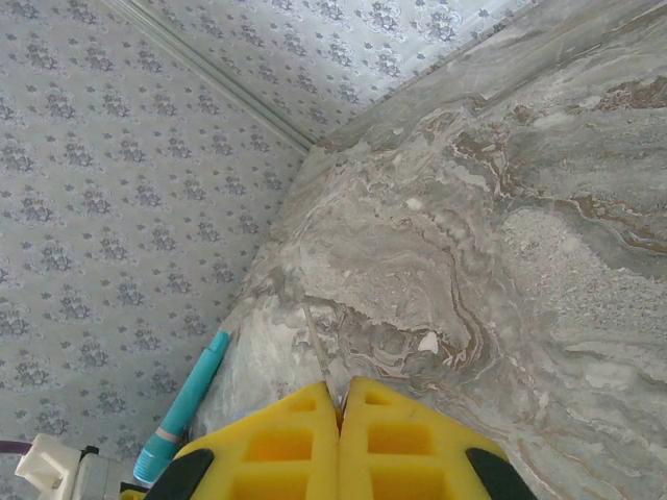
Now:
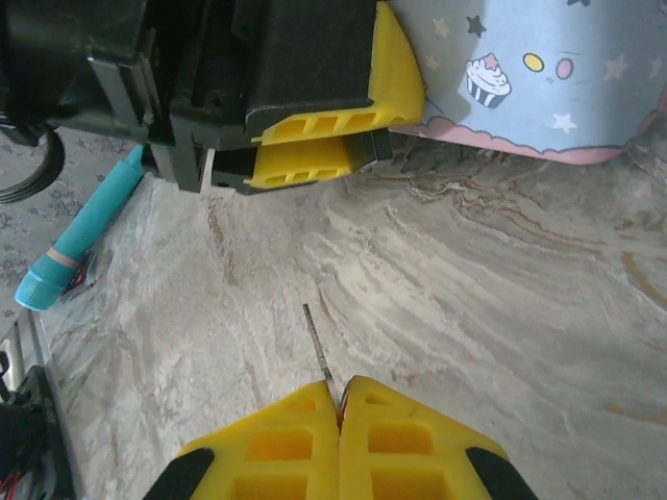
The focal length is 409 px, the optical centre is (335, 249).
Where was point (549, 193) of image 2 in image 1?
[481, 395]
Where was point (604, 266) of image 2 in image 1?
[510, 446]
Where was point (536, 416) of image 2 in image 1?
out of view
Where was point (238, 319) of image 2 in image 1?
hidden
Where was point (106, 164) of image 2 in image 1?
[192, 345]
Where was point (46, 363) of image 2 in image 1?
out of view
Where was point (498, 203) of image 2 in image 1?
[456, 400]
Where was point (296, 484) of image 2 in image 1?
on the gripper
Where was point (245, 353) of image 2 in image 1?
out of view
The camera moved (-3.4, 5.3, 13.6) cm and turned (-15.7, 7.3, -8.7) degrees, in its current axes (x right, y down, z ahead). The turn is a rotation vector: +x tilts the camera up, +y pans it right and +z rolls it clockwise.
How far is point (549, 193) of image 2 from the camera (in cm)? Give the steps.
Match in image 1: (481, 395)
Lens distortion: small
Corrected for the turn = (481, 395) rotated by (15.7, -7.3, 8.7) degrees = (404, 289)
Shift in x = 404 - 549 = -145 px
Pixels from centre = 404 - 335 = 69 px
Depth = (focal length × move right - pixels from centre × move ahead) / shift = (409 × (-3.4) - 69 × 13.6) / (-145) = (-1390.6 - 938.4) / (-145) = -2329 / (-145) = 16.1 cm
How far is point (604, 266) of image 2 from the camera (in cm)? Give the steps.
Match in image 1: (510, 446)
Lens distortion: small
Corrected for the turn = (510, 446) rotated by (15.7, -7.3, 8.7) degrees = (419, 334)
Shift in x = 419 - 604 = -185 px
Pixels from centre = 419 - 335 = 84 px
Depth = (focal length × move right - pixels from centre × move ahead) / shift = (409 × (-3.4) - 84 × 13.6) / (-185) = (-1390.6 - 1142.4) / (-185) = -2533 / (-185) = 13.7 cm
